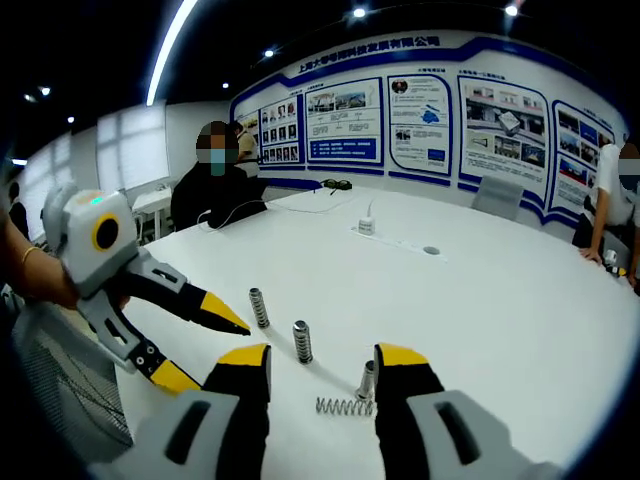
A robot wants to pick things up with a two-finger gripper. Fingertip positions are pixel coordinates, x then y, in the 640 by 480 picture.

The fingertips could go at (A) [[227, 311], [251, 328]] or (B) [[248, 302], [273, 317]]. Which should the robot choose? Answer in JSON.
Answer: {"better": "B", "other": "misses"}

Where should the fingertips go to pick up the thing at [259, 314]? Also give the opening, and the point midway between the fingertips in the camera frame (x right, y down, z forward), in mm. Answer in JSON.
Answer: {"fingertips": [[247, 322], [270, 298]], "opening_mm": 50, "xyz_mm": [-80, 78, 246]}

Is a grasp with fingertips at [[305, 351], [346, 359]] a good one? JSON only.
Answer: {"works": false, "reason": "finger_hits_object"}

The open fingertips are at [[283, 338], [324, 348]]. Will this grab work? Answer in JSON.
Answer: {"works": true}

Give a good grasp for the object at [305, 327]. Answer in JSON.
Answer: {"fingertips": [[284, 340], [321, 347]]}

